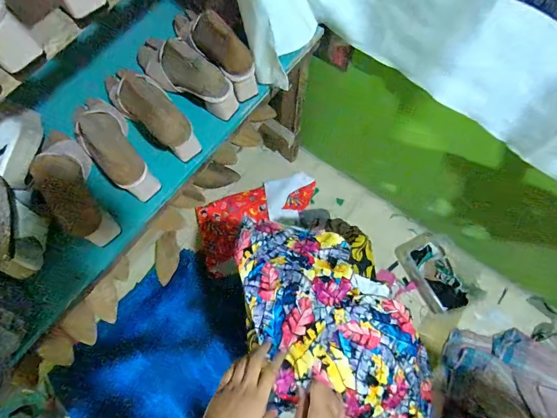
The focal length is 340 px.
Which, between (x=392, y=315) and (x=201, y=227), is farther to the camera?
(x=201, y=227)

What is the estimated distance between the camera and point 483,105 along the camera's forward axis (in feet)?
2.05

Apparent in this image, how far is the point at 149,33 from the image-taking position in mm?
695

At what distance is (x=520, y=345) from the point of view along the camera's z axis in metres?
1.05

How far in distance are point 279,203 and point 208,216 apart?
254mm

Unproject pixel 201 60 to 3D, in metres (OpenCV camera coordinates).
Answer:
(-0.130, -0.251, 0.573)

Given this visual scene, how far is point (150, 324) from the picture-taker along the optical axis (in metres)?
1.12

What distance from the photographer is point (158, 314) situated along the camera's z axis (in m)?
1.13

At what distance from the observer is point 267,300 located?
571 millimetres

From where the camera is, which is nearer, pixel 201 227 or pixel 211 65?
pixel 211 65

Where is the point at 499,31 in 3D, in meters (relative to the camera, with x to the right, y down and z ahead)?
(0.347, -0.279, 0.531)

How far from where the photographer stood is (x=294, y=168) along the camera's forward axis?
50.37 inches

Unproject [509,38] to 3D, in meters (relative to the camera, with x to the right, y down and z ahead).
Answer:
(0.358, -0.264, 0.525)

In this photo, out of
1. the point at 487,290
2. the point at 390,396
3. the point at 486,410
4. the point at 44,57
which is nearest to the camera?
the point at 44,57

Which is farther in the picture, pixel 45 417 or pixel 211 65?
pixel 45 417

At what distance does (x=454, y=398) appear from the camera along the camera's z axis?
1010 mm

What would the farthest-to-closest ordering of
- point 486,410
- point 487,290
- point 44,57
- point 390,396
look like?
point 487,290, point 486,410, point 390,396, point 44,57

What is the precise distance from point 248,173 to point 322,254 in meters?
0.73

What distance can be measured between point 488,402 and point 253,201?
3.137ft

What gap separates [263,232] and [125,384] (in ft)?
2.58

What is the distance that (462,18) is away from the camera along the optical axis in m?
0.56

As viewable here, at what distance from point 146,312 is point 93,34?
2.738 feet

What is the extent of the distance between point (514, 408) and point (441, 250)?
48.4 cm
